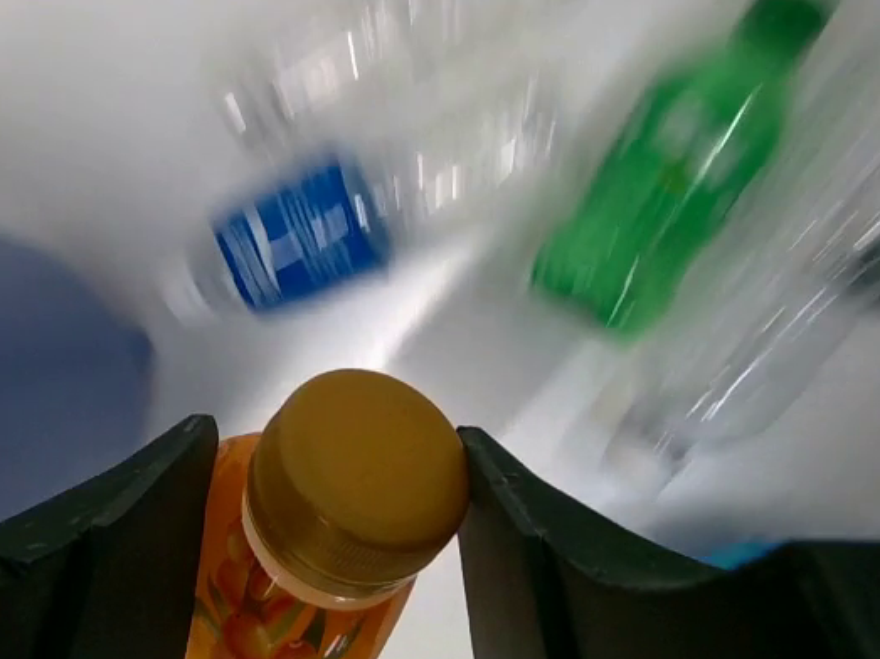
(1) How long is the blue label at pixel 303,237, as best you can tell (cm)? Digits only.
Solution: 7.3
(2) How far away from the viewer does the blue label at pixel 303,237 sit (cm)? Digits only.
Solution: 29.9
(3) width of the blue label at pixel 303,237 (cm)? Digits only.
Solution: 5.0
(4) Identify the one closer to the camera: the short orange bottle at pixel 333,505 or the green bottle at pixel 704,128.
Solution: short orange bottle
